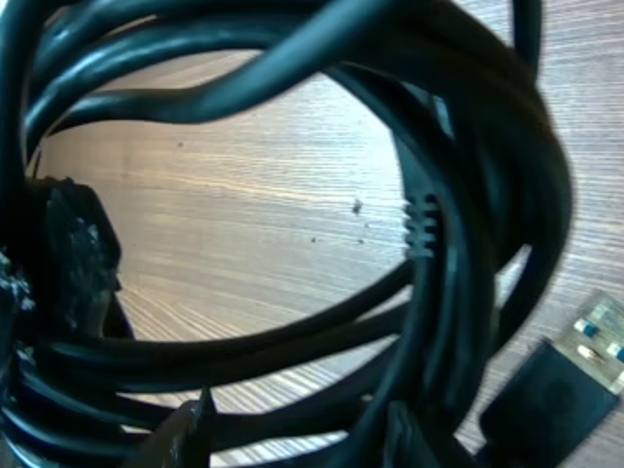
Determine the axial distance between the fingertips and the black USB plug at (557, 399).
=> about 6 mm
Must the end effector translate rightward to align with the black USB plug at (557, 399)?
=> yes
